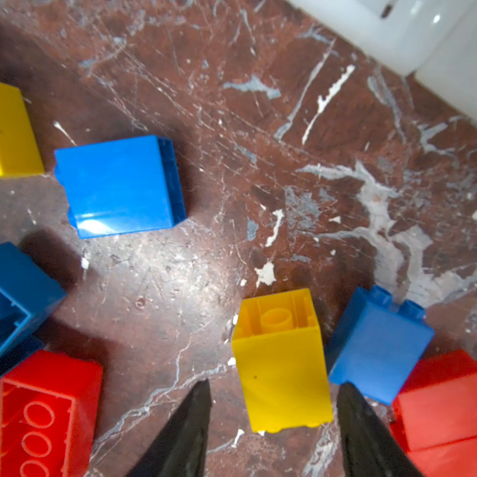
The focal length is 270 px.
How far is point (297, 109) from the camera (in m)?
0.106
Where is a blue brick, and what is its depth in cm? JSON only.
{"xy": [382, 336], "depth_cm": 11.1}
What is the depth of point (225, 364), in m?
0.134
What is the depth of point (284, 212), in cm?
11.6
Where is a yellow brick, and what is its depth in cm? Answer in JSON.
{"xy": [276, 336], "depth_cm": 9.5}
